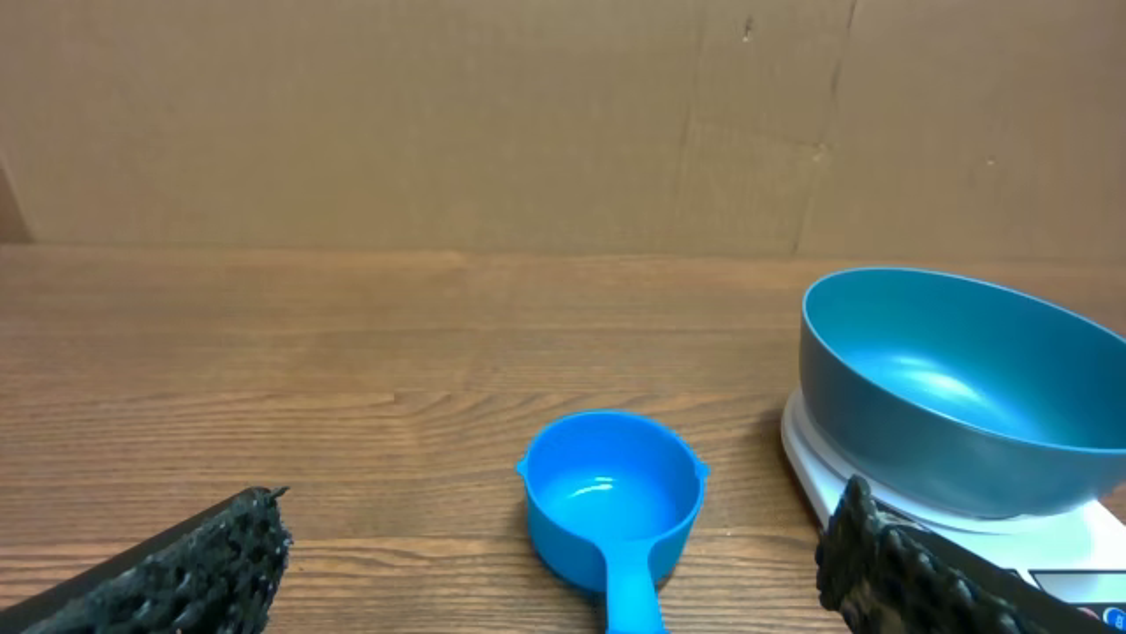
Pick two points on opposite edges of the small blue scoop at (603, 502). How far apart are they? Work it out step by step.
Physical size: about 9.2 cm
Opposite edges: (580, 587), (629, 414)
Size in pixels = sqrt((629 - 580)^2 + (587 - 414)^2) = 180 px
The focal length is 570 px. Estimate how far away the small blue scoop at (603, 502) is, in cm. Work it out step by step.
Depth = focal length * physical size / size in pixels = 570 * 9.2 / 180 = 29.1 cm
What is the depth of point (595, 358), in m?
0.45
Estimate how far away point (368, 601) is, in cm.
26.1
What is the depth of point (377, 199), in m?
0.58
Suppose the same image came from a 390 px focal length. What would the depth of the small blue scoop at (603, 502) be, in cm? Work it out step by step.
Depth = focal length * physical size / size in pixels = 390 * 9.2 / 180 = 19.9 cm
